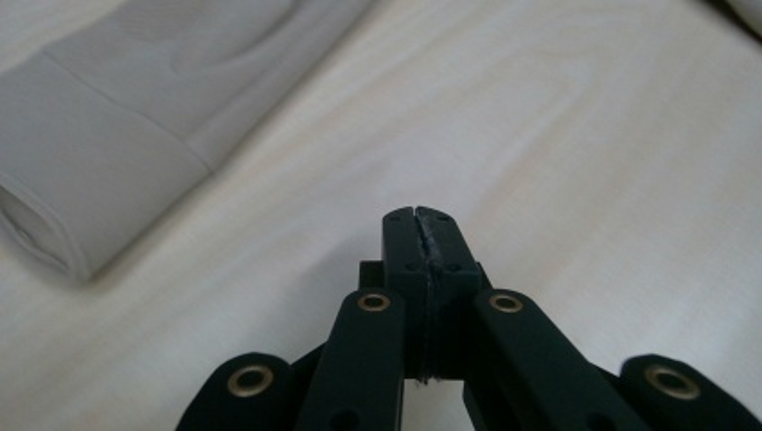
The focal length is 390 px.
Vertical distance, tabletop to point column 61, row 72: 0.0 cm
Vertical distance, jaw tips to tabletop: 1.8 cm
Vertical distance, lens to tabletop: 12.4 cm
